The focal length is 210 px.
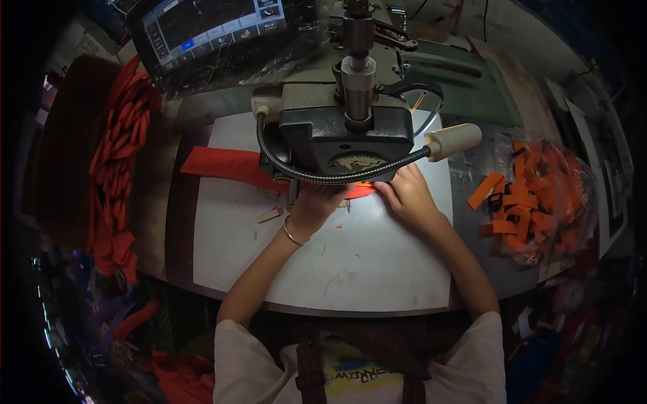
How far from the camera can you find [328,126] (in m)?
0.145

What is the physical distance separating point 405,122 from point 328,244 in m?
0.264

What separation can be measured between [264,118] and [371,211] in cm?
25.2

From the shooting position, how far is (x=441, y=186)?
1.164ft

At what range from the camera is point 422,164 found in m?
0.367

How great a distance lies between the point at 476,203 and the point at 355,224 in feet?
0.819

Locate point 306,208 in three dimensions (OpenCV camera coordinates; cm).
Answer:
(-3.6, 0.8, 30.6)

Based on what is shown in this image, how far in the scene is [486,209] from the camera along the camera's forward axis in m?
0.352

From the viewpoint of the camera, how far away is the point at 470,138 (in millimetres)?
150

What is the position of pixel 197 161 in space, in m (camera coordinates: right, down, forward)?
(-0.302, -0.095, 0.389)

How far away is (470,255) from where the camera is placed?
285mm

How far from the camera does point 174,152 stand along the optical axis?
442 mm

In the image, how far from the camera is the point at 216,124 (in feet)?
1.424

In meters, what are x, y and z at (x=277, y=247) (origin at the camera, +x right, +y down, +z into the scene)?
(-0.087, 0.071, 0.324)

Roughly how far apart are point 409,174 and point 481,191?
0.180 m

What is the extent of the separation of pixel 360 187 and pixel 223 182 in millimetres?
287

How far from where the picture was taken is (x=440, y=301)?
31.4 centimetres
